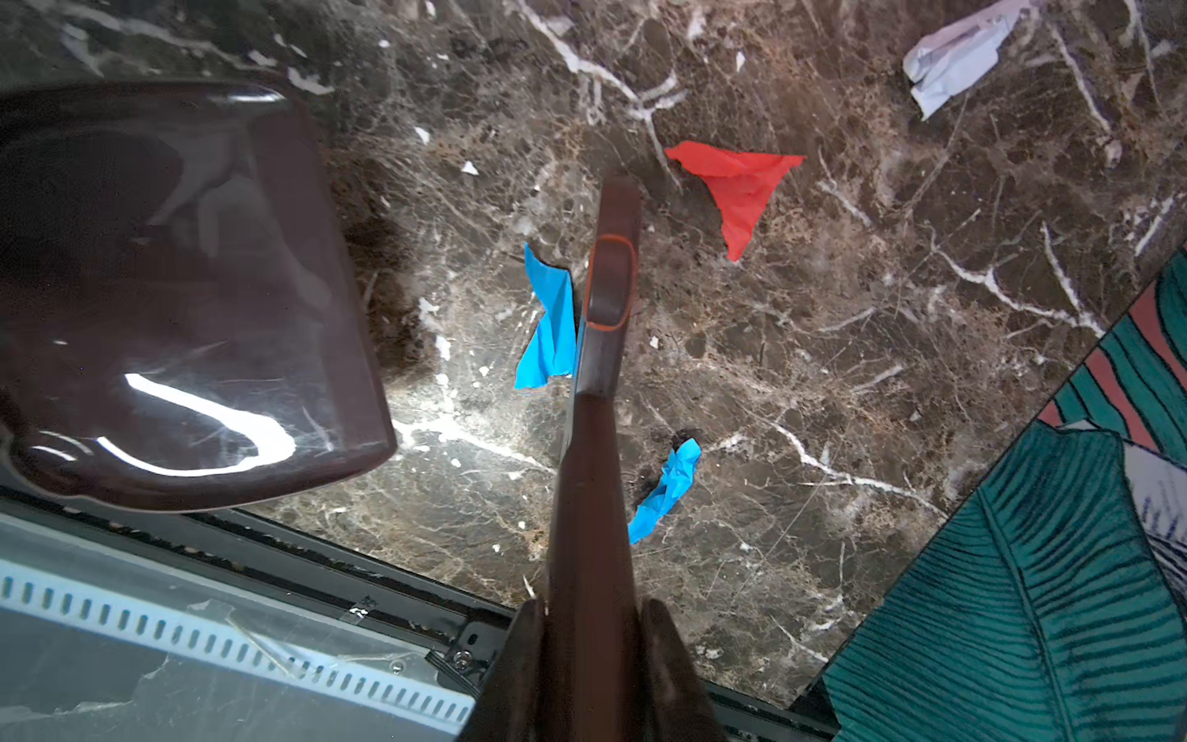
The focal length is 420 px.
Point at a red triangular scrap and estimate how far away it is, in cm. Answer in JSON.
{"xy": [739, 186], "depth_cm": 25.1}
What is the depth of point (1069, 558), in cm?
34.3
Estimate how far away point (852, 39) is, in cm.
24.0
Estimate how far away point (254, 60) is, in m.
0.209
